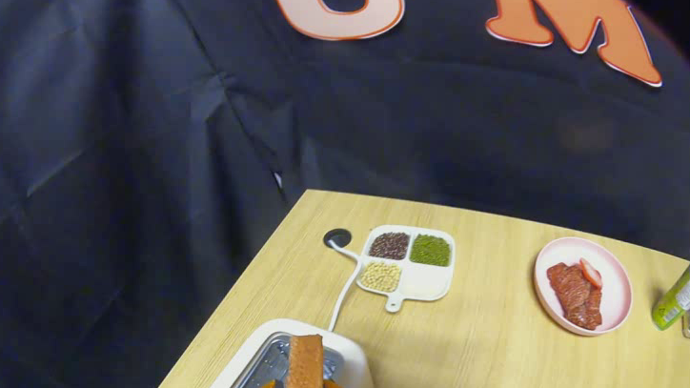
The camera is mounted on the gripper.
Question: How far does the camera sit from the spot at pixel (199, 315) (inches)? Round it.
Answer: ~33 inches

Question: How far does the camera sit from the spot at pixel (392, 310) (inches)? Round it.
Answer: ~16 inches

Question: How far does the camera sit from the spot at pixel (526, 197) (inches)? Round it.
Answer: ~24 inches

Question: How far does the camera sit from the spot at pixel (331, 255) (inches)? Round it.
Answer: ~22 inches

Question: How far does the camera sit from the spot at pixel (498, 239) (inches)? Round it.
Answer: ~21 inches

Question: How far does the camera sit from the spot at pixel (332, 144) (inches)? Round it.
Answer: ~35 inches

